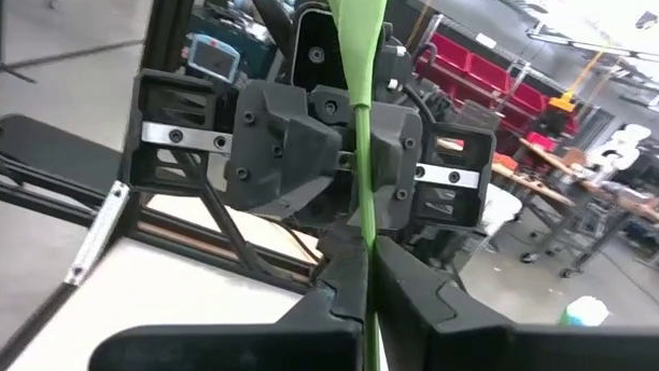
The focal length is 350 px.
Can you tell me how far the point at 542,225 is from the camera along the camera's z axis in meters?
4.097

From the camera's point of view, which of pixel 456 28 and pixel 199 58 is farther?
pixel 456 28

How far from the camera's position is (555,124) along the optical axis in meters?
4.090

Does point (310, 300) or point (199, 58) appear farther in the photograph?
point (199, 58)

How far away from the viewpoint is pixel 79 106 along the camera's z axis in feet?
7.500

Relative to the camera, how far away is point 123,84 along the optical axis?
2.788 m

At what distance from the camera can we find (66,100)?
2.275 meters

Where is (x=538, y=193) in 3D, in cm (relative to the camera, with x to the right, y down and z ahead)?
(196.2, 7.7, 319.6)

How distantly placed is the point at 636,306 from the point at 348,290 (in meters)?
5.107

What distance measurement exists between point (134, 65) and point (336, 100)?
3679mm

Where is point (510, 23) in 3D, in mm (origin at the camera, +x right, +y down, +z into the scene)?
(2142, -1912, 4047)

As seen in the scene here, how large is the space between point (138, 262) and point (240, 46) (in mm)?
2034

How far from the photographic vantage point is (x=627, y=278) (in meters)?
4.180

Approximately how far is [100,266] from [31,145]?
181.8cm

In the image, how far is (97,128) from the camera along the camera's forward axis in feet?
7.076

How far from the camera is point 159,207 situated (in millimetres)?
639

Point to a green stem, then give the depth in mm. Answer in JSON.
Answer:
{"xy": [364, 122], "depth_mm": 113}

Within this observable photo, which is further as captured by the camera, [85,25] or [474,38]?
[474,38]
